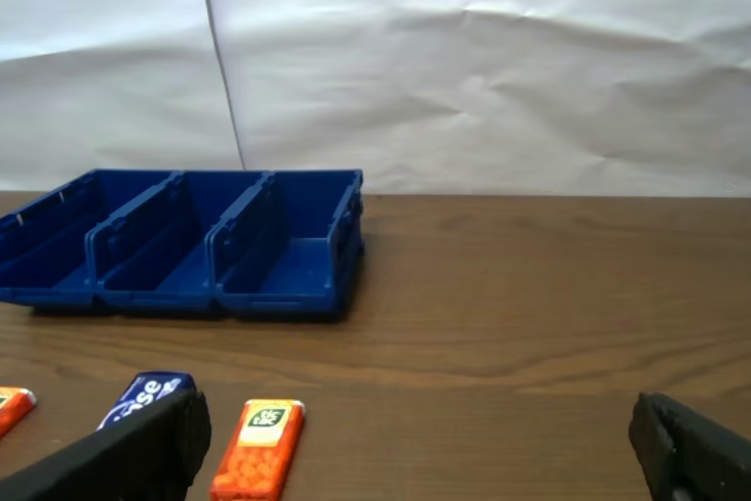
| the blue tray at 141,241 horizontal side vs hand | Left. |
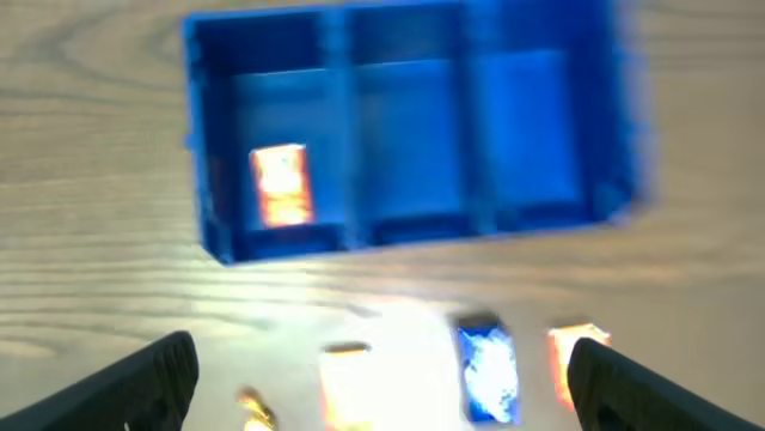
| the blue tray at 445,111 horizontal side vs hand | Right. |
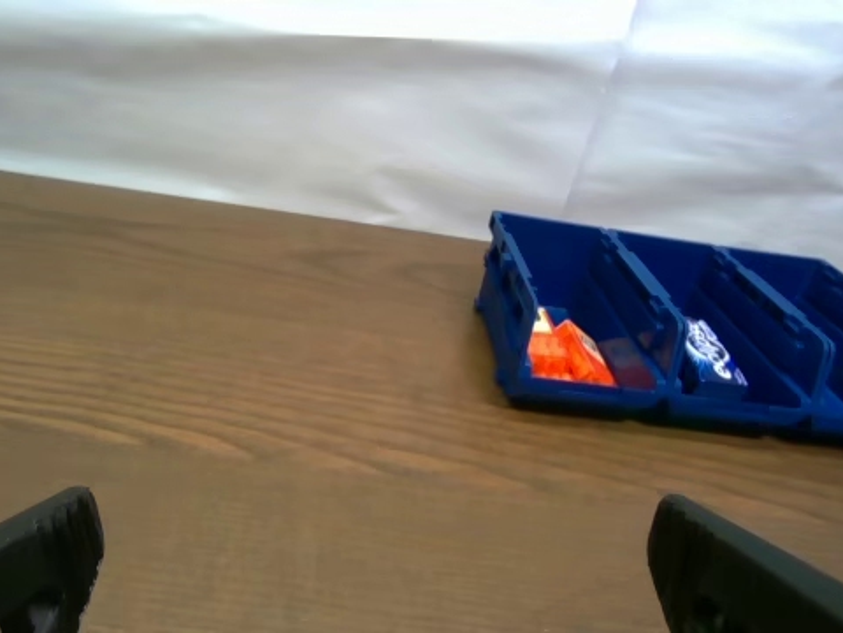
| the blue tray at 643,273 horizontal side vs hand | Right. |
